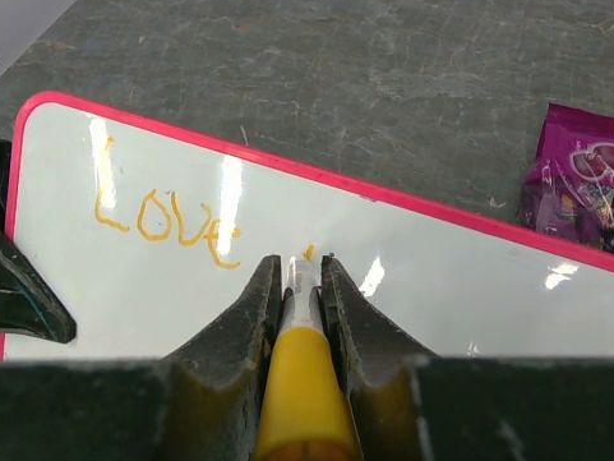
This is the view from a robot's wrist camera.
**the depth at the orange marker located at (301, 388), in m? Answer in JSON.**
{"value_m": 0.077}

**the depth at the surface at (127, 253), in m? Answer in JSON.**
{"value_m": 0.251}

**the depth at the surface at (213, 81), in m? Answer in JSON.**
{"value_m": 0.515}

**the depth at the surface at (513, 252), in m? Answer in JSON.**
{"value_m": 0.190}

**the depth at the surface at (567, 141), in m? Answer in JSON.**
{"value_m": 0.320}

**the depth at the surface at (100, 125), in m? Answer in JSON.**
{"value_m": 0.241}

